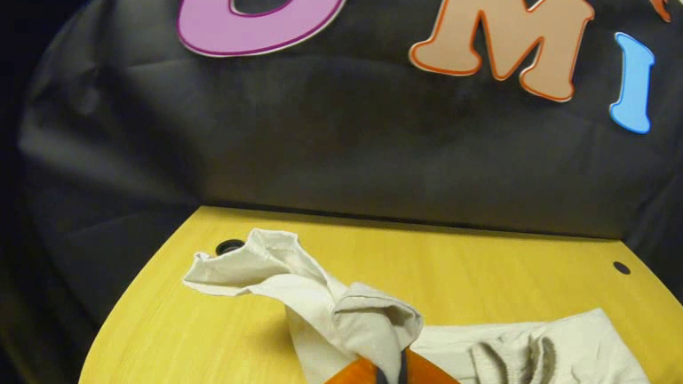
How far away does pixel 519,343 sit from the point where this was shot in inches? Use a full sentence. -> The estimated depth of pixel 519,343 from the camera is 9.9 inches.
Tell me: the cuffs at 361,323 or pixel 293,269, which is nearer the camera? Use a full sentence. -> Looking at the cuffs at 361,323 and pixel 293,269, the camera sits closer to the cuffs at 361,323.
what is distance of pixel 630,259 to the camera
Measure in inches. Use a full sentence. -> Looking through the camera, pixel 630,259 is about 16.8 inches away.
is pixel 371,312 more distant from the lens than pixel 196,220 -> nope
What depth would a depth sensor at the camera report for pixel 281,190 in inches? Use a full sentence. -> Pixel 281,190 is at a depth of 20.1 inches.
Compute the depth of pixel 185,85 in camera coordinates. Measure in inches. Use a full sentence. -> The distance from the camera to pixel 185,85 is 14.8 inches.
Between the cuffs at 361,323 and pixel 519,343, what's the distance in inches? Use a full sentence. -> The straight-line distance between the cuffs at 361,323 and pixel 519,343 is 10.8 inches.
